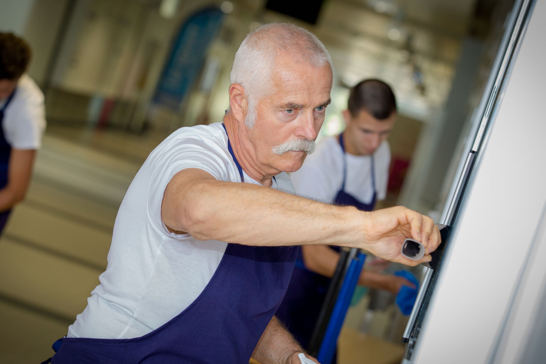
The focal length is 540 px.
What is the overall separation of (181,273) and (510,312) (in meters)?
0.58

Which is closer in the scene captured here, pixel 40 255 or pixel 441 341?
pixel 441 341

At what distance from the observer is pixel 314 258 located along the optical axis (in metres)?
2.12

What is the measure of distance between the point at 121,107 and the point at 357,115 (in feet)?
38.3

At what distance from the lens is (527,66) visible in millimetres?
834

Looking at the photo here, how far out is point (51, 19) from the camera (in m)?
8.25

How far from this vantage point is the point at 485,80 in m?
2.96

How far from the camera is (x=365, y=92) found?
2.24m

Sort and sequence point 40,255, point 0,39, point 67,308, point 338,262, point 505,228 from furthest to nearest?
point 40,255, point 67,308, point 0,39, point 338,262, point 505,228

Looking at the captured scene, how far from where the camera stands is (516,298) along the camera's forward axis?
34.3 inches

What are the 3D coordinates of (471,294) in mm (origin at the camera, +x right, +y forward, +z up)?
(309, 845, -175)

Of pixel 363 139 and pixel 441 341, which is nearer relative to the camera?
pixel 441 341

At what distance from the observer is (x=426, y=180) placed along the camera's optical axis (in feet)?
26.2

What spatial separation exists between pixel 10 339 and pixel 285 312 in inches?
66.8

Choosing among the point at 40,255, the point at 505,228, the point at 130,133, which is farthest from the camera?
the point at 130,133

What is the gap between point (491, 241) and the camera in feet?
2.76

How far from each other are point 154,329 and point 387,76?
1632 cm

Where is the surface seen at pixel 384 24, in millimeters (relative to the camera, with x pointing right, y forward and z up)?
(2245, 10949, 3166)

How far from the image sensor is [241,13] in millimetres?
13971

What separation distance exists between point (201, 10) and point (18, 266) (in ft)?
31.6

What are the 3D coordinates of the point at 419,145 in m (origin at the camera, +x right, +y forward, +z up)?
(2.54, 9.43, 0.63)

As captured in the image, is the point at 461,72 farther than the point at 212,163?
Yes

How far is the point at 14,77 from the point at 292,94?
174 cm
